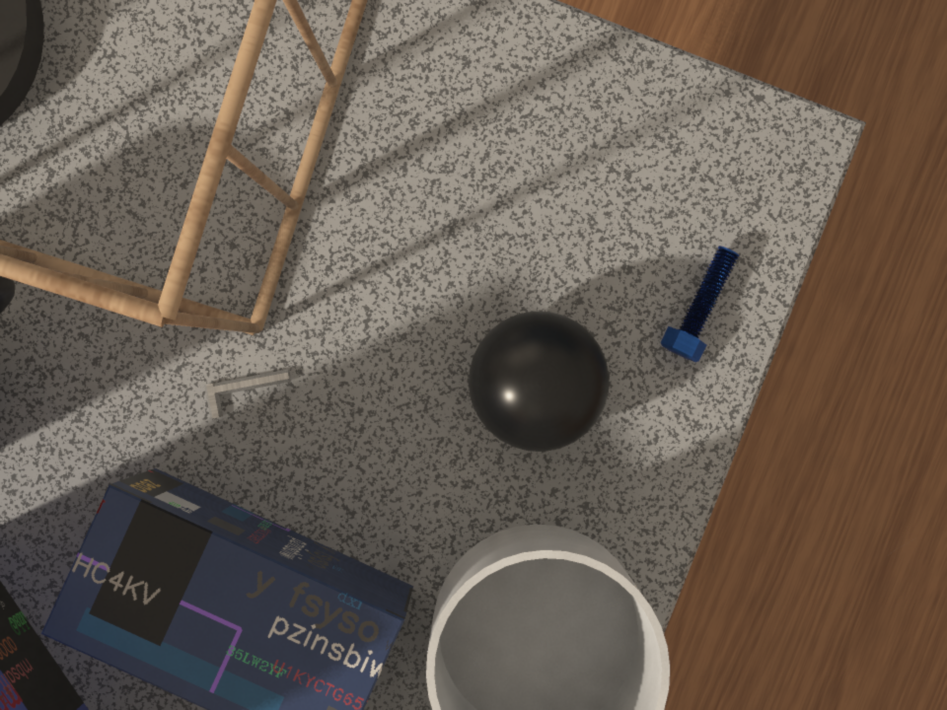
the ball physical width ... 2 inches
distance from camera to the bolt ... 24 inches
